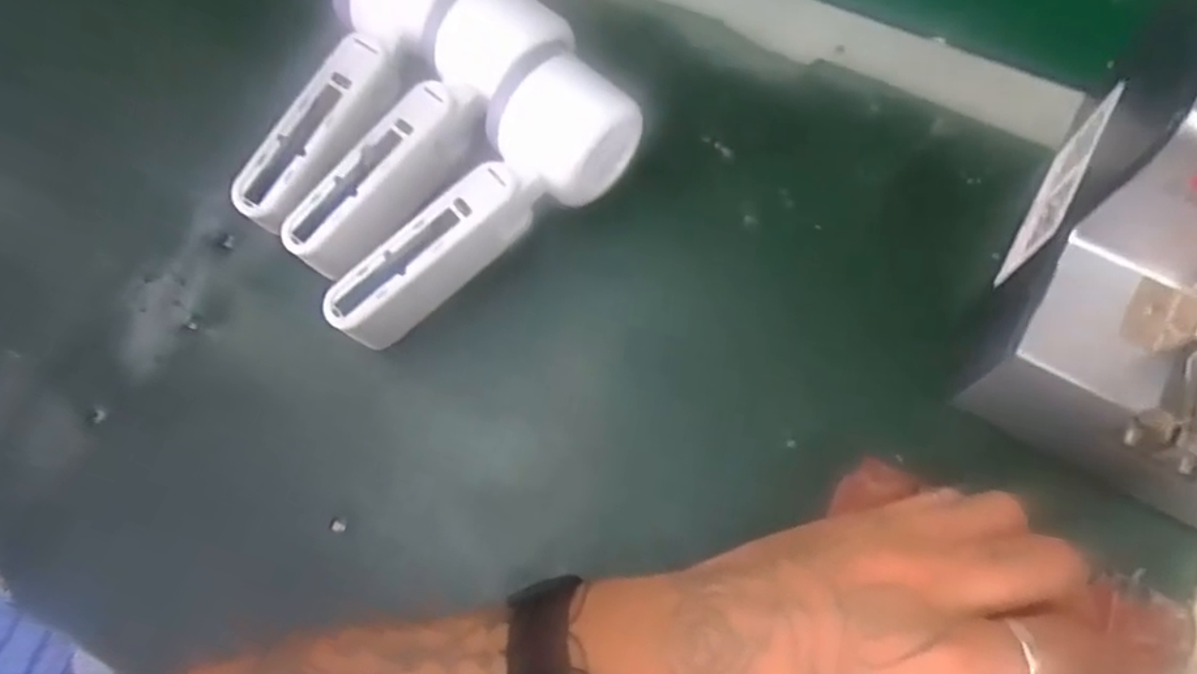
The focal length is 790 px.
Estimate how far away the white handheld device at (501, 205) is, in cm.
36.2
